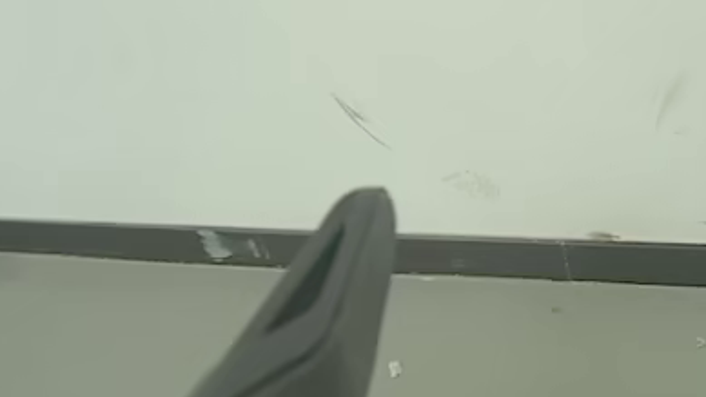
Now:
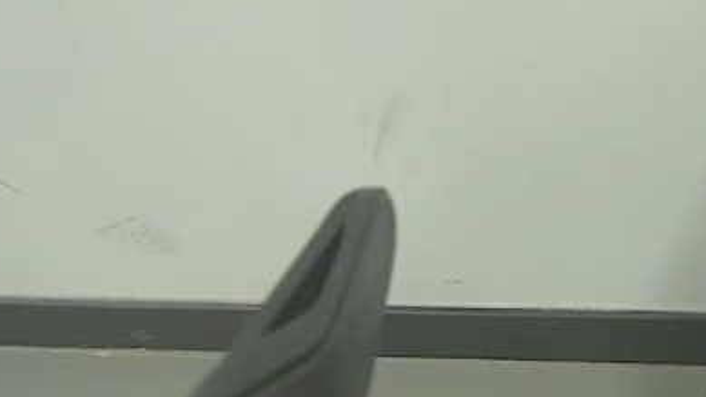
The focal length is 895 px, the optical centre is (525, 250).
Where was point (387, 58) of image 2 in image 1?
[675, 46]
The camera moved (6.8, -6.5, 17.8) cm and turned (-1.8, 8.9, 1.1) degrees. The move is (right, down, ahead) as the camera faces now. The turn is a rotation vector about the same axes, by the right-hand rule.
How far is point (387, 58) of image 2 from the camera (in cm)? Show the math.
Same point in image 1: (675, 46)
Lens distortion: small
With the camera's turn undone = (675, 46) rotated by (1.8, -8.9, -1.1) degrees = (531, 18)
Disparity in x = 531 − 387 = 144 px
Pixels from centre = 531 − 525 = 6 px
Depth = (focal length × move right − pixels from centre × move ahead) ÷ disparity = (895 × 6.8 − 6 × 17.8) ÷ 144 = (6086 − 106.8) ÷ 144 = 5979.2 ÷ 144 = 41.5 cm
